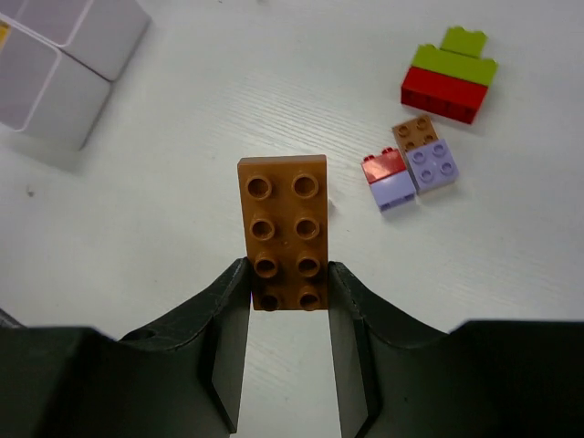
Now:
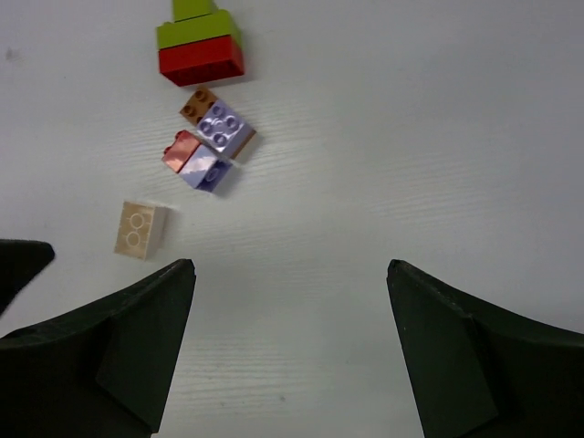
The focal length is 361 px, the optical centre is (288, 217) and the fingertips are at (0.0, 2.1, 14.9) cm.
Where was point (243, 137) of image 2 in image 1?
[442, 183]
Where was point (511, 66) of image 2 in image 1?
out of view
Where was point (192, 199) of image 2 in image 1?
[359, 208]
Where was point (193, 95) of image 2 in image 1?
[415, 119]
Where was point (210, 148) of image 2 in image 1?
[412, 178]
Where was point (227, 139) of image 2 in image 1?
[434, 179]
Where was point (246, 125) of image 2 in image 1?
[455, 175]
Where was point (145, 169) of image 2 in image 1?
[329, 158]
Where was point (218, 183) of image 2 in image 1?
[391, 208]
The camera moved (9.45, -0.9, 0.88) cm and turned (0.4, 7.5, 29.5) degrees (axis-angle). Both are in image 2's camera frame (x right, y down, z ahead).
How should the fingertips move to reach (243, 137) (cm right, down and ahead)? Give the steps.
In image 1: (442, 183)
Lens distortion: small
Corrected for the turn = (442, 183) rotated by (-0.4, -7.5, -29.5) degrees = (357, 130)
Disparity in x = 357 − 243 = 114 px
Pixels from centre = 357 − 288 = 69 px
Depth = (focal length × move right − pixels from centre × move ahead) ÷ disparity = (361 × 9.45 − 69 × 0.88) ÷ 114 = (3411.45 − 60.72) ÷ 114 = 3350.73 ÷ 114 = 29.4 cm
Right of the camera = (x − centre x) × depth ÷ focal length = (243 − 288) × 29.4 ÷ 361 = -3.7 cm
Down from the camera = (y − centre y) × depth ÷ focal length = (137 − 217) × 29.4 ÷ 361 = -6.5 cm
Offset = (right, down, depth) − fingertips = (-3.7, -6.5, 29.4) − (0.0, 2.1, 14.9) = (-3.7, -8.6, 14.5) cm
Between the fingers? no
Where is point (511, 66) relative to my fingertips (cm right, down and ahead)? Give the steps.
In image 1: out of view, so can't triangulate
Depth by eye ≈ 26.4 cm
Right of the camera ≈ 16.5 cm
Down from the camera ≈ -11.2 cm
Offset = (right, down, depth) − fingertips = (16.5, -11.2, 26.4) − (0.0, 2.1, 14.9) = (16.5, -13.3, 11.5) cm
Between the fingers? no
